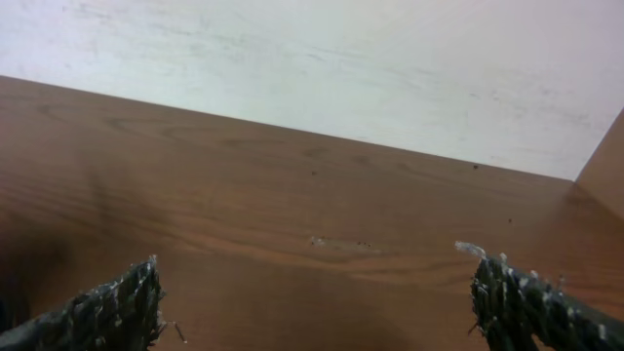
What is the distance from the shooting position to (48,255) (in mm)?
277

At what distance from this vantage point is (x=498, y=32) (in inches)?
21.12

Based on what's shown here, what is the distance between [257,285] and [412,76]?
0.459 m

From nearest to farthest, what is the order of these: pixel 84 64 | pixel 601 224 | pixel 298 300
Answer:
pixel 298 300
pixel 601 224
pixel 84 64

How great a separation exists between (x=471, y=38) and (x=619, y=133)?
0.346 m

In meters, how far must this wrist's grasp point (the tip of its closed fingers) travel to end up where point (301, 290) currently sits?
0.217

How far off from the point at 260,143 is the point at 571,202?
571mm

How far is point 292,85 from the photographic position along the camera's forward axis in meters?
0.577

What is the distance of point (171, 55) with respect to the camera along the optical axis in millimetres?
555

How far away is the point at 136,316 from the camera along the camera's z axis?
0.086 meters

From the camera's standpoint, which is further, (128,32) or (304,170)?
(128,32)

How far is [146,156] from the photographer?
1.443 feet

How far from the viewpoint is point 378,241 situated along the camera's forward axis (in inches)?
14.92

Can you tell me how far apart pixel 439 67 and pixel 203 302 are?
531mm

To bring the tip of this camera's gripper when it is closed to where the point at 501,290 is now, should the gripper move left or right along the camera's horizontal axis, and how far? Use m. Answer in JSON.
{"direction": "right", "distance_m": 0.048}

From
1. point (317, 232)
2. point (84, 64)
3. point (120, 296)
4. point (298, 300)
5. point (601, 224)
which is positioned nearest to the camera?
point (120, 296)

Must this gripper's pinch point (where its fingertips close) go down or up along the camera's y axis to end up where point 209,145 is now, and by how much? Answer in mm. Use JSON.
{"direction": "up", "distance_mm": 80}

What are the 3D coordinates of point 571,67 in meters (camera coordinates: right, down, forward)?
(0.471, -0.191, 0.562)

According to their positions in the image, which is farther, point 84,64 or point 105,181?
point 84,64

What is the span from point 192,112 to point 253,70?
0.141m

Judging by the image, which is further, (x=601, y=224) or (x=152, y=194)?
(x=601, y=224)

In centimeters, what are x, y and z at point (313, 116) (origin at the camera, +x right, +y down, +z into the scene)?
(0.8, -11.0, 60.5)

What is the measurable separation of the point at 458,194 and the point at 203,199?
1.297 feet

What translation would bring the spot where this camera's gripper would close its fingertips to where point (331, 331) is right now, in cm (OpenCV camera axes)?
(1.9, 9.8, 17.2)

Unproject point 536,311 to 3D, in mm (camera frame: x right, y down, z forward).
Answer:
(50, 30, 69)

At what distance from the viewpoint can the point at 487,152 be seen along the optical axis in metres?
0.640

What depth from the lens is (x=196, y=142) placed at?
498 mm
